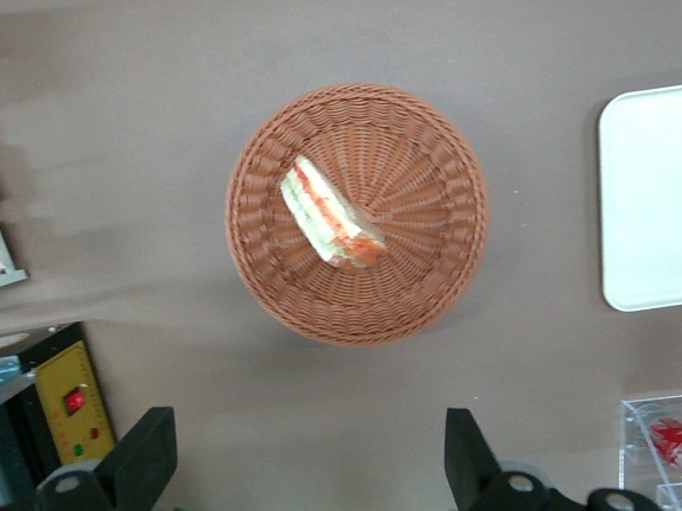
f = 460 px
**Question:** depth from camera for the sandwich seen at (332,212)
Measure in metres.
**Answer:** 0.464

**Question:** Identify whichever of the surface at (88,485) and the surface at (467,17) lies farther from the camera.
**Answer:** surface at (467,17)

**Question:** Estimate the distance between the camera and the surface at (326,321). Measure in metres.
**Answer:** 0.554

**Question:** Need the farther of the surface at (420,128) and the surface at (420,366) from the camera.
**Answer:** surface at (420,366)

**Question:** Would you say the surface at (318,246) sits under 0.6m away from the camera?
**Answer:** yes

